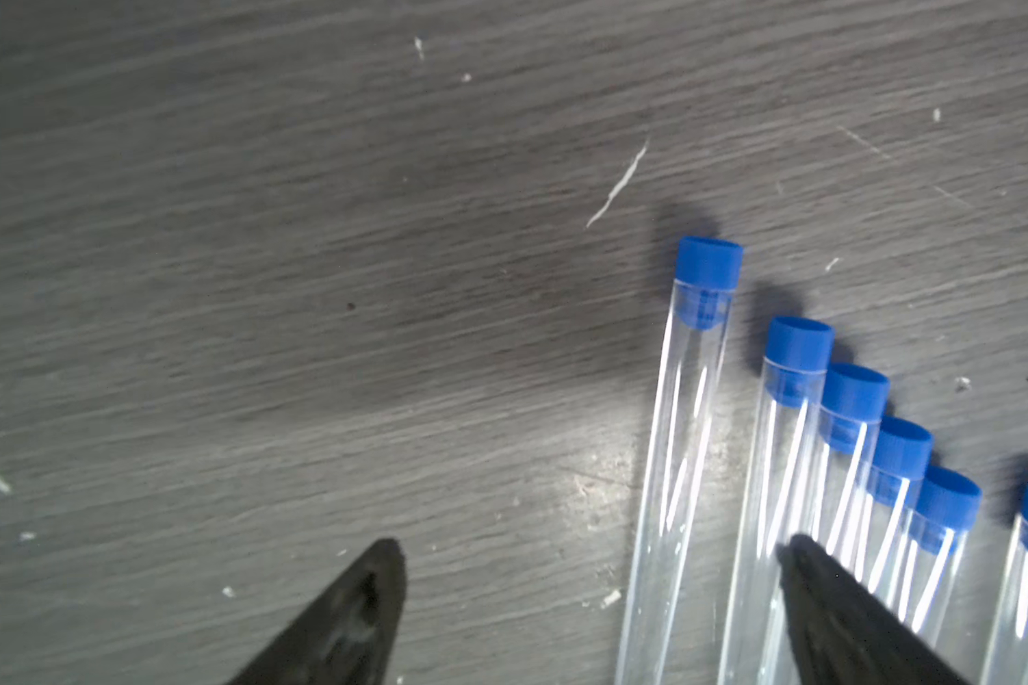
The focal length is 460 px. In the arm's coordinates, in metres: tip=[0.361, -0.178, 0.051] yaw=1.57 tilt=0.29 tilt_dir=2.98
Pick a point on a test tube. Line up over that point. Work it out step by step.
Test tube: at (705, 258)
Spot straight below the gripper: (570, 470)
Offset right in the picture ≈ 0.033 m
Offset up in the picture ≈ 0.057 m
Picture right, in the arm's axes = (cos(yaw), sin(yaw)) = (cos(1.57), sin(1.57)) = (0.001, 1.000)
Picture up, in the arm's axes = (-sin(yaw), cos(yaw)) = (-1.000, 0.001)
Move = offset right * picture right + offset up * picture up = 0.033 * (0.001, 1.000) + 0.057 * (-1.000, 0.001) = (-0.057, 0.033) m
Goal = tip + move = (0.361, -0.178) + (-0.057, 0.033) = (0.304, -0.145) m
Distance to move = sqrt((-0.057)^2 + 0.033^2) = 0.066 m
Lined up to begin with (within 0.02 m)? 0.066 >= 0.02, so no
